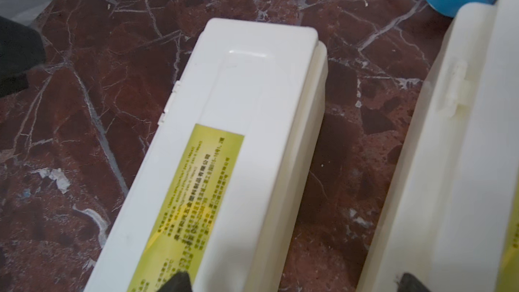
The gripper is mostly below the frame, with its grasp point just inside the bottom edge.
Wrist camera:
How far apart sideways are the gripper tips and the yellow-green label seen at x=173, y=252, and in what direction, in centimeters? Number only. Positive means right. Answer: -5.5
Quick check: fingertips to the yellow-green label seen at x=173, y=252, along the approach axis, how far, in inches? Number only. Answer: 0.7
